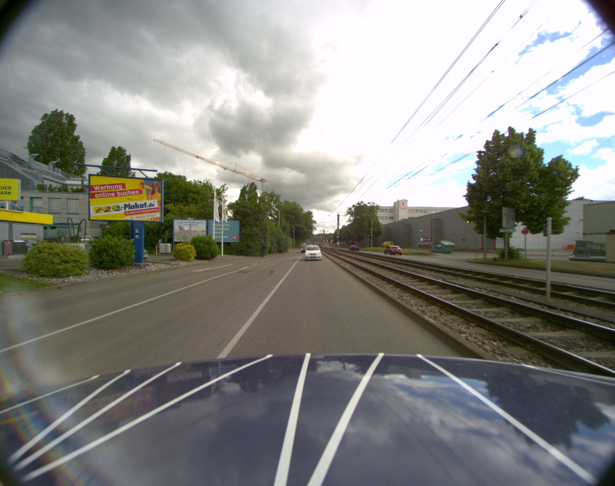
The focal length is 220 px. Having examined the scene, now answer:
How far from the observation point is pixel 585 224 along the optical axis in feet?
66.9

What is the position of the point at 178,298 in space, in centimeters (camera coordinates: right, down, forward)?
(-425, 174, 704)

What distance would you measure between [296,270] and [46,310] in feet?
34.4

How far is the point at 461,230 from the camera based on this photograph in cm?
4637

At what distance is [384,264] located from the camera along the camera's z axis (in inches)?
655

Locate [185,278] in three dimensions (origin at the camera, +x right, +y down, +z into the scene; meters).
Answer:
(-6.34, 1.68, 11.13)

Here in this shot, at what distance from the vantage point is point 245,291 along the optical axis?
7.95 m

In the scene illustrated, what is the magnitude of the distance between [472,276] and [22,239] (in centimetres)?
3086

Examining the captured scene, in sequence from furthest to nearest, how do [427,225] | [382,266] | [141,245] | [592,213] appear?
[427,225]
[592,213]
[382,266]
[141,245]

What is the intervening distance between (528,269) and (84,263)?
2577cm

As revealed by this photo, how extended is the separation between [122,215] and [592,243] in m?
37.8

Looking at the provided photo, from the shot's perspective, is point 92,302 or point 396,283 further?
point 396,283

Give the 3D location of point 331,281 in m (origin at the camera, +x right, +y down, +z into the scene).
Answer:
(1.05, 1.65, 9.79)

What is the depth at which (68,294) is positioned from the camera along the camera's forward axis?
731 centimetres

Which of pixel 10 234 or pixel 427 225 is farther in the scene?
pixel 427 225

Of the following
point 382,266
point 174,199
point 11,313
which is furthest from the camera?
point 174,199

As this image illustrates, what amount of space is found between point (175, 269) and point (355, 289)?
11.6 meters

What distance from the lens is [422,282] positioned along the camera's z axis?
877cm

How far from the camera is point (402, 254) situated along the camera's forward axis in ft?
106

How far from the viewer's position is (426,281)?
921cm

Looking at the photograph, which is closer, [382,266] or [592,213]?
[382,266]

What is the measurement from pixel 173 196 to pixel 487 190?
162 ft

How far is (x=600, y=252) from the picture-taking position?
1761 cm
